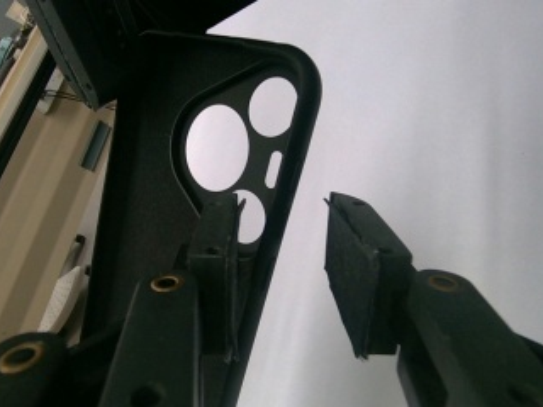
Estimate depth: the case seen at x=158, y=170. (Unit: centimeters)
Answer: around 13 cm
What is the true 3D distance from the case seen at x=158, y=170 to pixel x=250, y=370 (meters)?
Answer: around 0.20 m
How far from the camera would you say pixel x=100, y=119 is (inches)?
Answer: around 58 in
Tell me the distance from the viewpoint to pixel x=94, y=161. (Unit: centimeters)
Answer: around 145 cm
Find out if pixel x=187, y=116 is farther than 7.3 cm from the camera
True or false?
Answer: true
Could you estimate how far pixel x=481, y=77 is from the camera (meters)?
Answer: around 0.25 m
